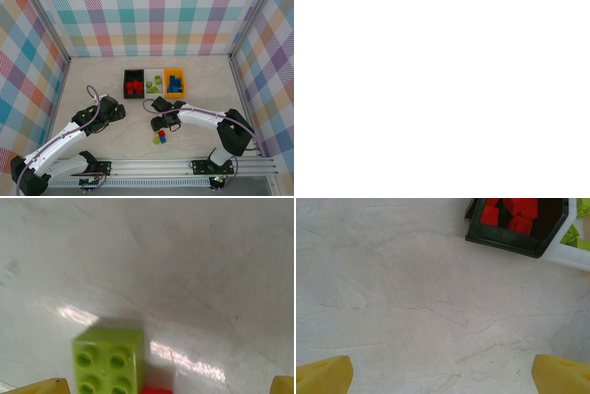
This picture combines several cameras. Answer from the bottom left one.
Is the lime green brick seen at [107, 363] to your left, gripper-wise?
Yes.

